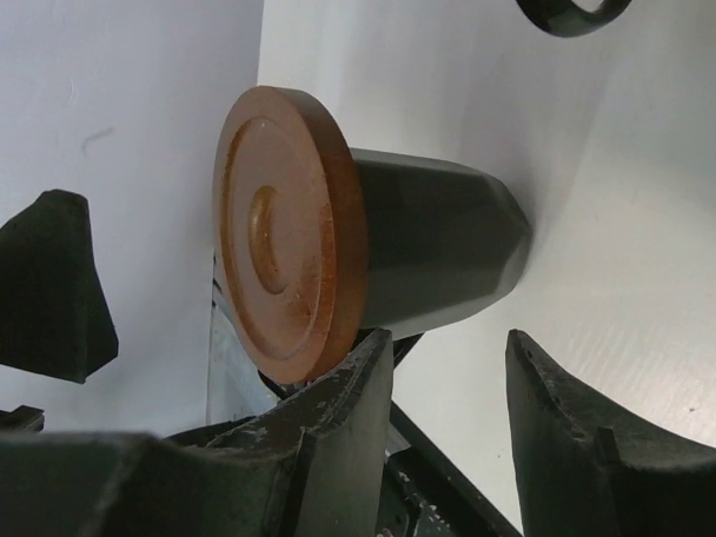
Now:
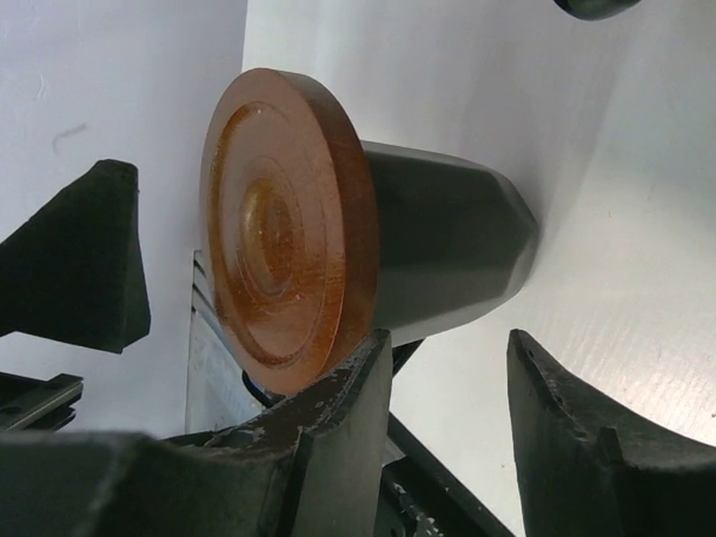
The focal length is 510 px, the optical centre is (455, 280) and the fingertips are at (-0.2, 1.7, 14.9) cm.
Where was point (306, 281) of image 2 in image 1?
[304, 281]
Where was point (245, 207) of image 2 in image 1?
[252, 212]
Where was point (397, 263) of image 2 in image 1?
[388, 264]
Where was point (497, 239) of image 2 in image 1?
[488, 240]
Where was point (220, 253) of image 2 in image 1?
[230, 254]
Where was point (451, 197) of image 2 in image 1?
[442, 201]
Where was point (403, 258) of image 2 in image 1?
[394, 259]
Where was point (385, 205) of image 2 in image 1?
[376, 211]
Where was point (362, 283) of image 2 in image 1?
[351, 283]
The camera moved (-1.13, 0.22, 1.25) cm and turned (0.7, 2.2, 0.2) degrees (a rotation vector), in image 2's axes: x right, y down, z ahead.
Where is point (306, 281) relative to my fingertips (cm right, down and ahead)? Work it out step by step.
Match in image 1: (304, 281)
Lens distortion: small
With the camera's turn undone = (304, 281) rotated by (-0.7, -2.2, -0.2) degrees = (282, 288)
Disparity in x = 282 − 306 = -24 px
Pixels from centre = 282 − 455 = -173 px
Depth = (focal length × move right − pixels from centre × move ahead) / disparity = (510 × (-1.13) − (-173) × 1.25) / (-24) = (-576.3 − (-216.25)) / (-24) = -360.05 / (-24) = 15.0 cm
Right of the camera = (x − centre x) × depth / focal length = (306 − 455) × 15.0 / 510 = -4.4 cm
Down from the camera = (y − centre y) × depth / focal length = (281 − 280) × 15.0 / 510 = 0.0 cm
Offset = (right, down, depth) − fingertips = (-4.4, 0.0, 15.0) − (-0.2, 1.7, 14.9) = (-4.2, -1.7, 0.1) cm
If I closed now, would that point be between the fingertips? maybe
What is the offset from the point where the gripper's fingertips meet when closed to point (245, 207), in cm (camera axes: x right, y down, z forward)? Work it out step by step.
Match in image 1: (252, 212)
Lens distortion: small
With the camera's turn undone = (252, 212) rotated by (-0.7, -2.2, -0.2) degrees = (229, 218)
Disparity in x = 229 − 245 = -16 px
Pixels from centre = 229 − 455 = -226 px
Depth = (focal length × move right − pixels from centre × move ahead) / disparity = (510 × (-1.13) − (-226) × 1.25) / (-16) = (-576.3 − (-282.5)) / (-16) = -293.8 / (-16) = 18.4 cm
Right of the camera = (x − centre x) × depth / focal length = (245 − 455) × 18.4 / 510 = -7.6 cm
Down from the camera = (y − centre y) × depth / focal length = (207 − 280) × 18.4 / 510 = -2.6 cm
Offset = (right, down, depth) − fingertips = (-7.6, -2.6, 18.4) − (-0.2, 1.7, 14.9) = (-7.4, -4.3, 3.5) cm
If I closed now, would that point be between the fingertips? no
